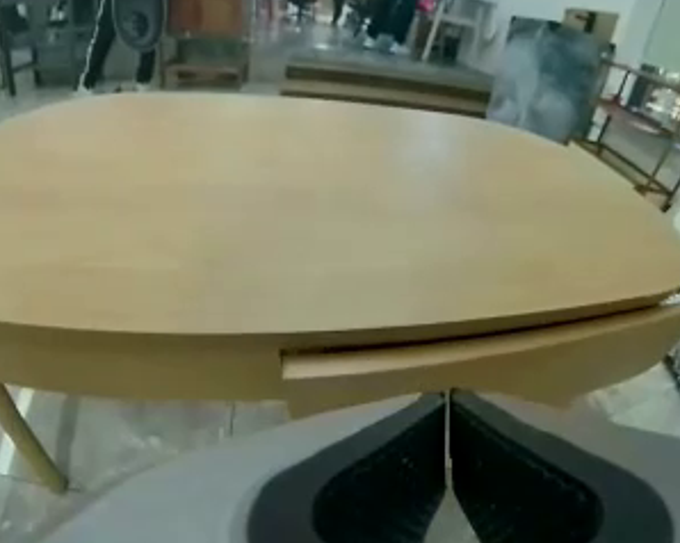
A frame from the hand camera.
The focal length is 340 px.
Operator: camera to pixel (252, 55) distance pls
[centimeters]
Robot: 241.1
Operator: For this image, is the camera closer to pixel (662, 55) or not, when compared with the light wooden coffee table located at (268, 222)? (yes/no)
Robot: No
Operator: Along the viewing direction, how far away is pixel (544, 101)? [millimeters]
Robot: 1564
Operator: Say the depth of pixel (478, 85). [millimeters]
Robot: 2269
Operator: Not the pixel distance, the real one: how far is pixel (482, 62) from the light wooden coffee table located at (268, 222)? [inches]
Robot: 130.8
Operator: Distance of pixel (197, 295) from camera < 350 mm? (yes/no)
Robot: Yes
